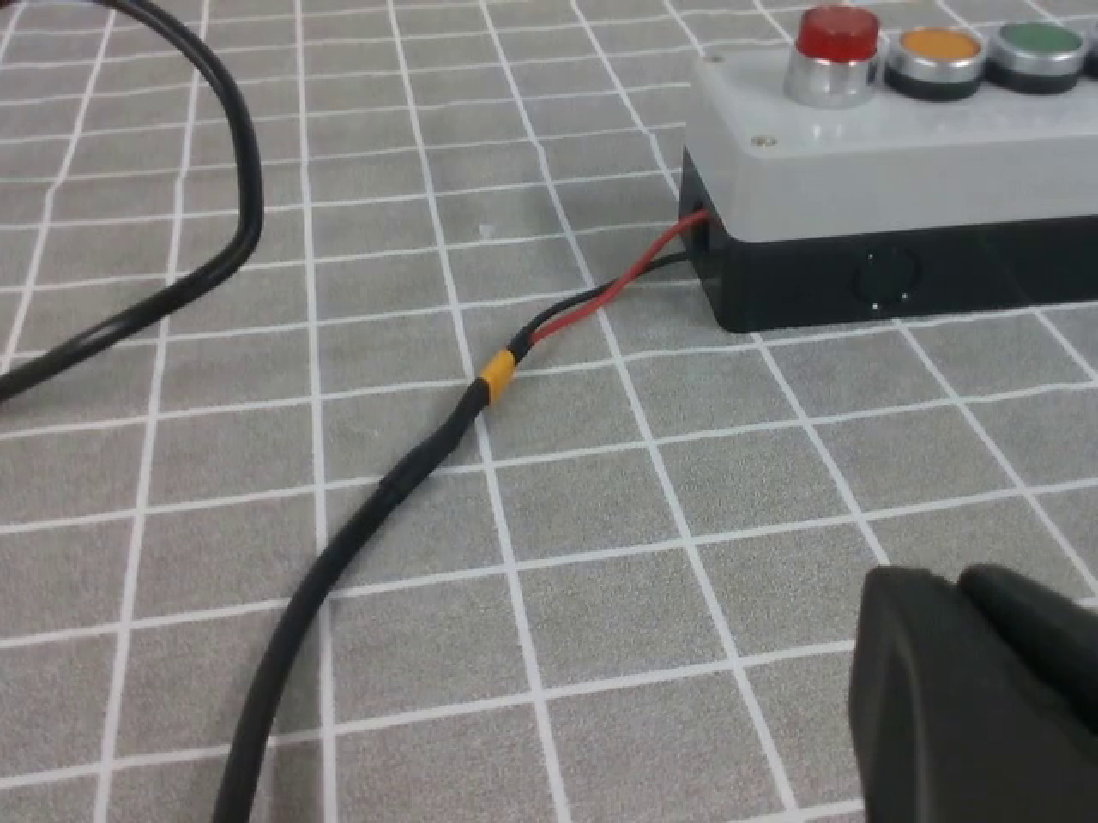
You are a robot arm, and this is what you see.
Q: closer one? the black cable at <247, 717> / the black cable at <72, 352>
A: The black cable at <247, 717>.
